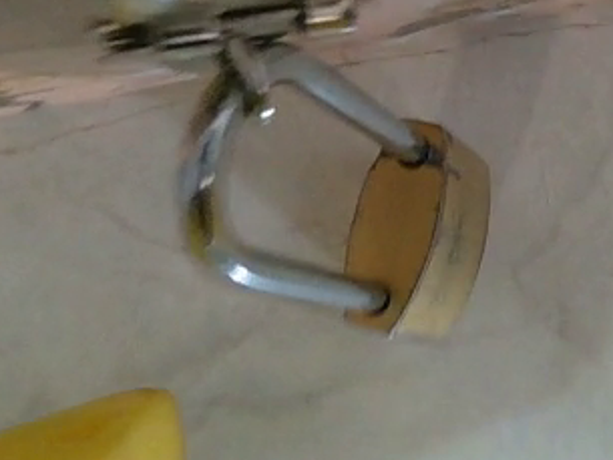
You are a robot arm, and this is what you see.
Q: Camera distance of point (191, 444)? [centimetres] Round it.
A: It's roughly 12 cm from the lens.
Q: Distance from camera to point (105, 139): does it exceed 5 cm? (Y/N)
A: Y
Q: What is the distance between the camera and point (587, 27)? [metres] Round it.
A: Approximately 0.14 m.
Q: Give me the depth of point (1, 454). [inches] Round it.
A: It's about 3 in away.
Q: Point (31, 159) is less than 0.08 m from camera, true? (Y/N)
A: N
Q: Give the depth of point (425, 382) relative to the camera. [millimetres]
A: Roughly 134 mm from the viewpoint.
